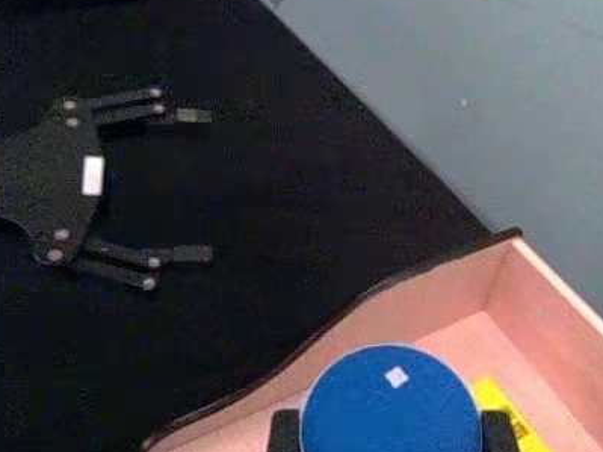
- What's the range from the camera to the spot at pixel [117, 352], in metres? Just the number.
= 0.383
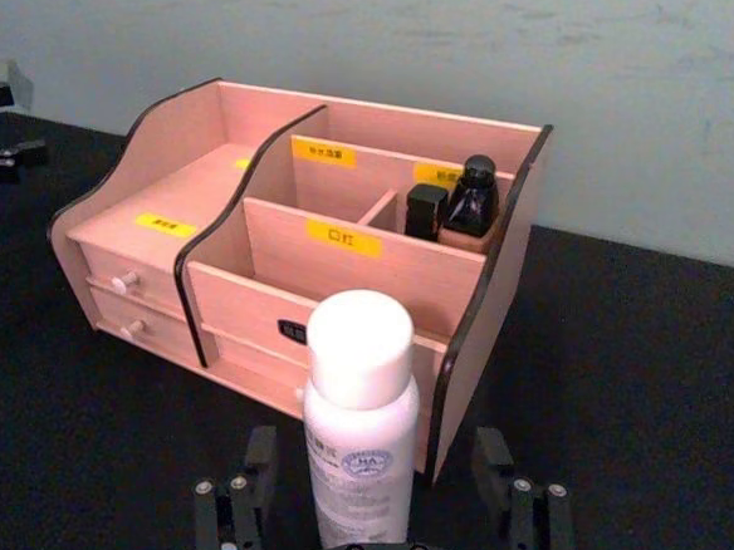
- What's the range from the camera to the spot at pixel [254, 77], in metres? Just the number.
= 0.547
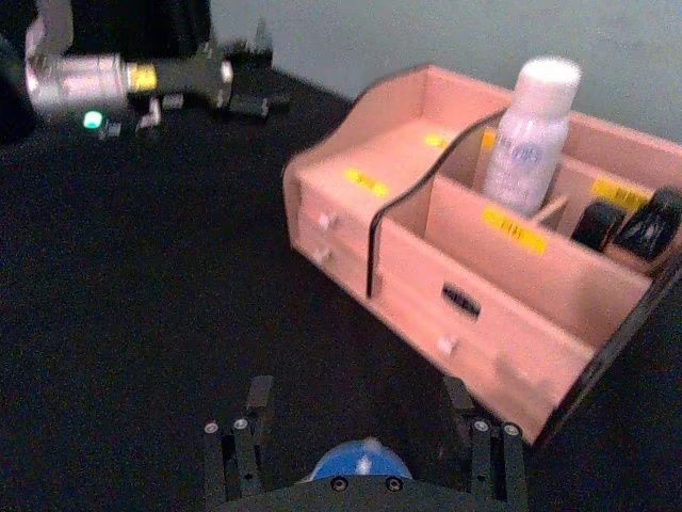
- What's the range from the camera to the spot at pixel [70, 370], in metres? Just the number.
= 0.322
